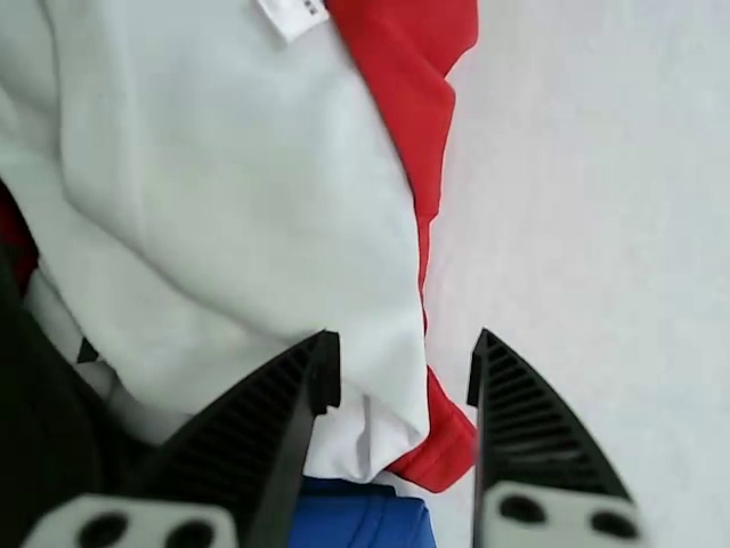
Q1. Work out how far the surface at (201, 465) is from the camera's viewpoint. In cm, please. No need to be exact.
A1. 9 cm

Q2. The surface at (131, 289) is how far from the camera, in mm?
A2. 130 mm

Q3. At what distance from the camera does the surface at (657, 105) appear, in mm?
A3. 170 mm

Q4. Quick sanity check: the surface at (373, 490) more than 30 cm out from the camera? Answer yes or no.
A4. No

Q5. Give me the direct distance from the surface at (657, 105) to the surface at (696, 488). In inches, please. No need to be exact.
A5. 6 in

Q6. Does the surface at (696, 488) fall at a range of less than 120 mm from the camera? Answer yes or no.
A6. No

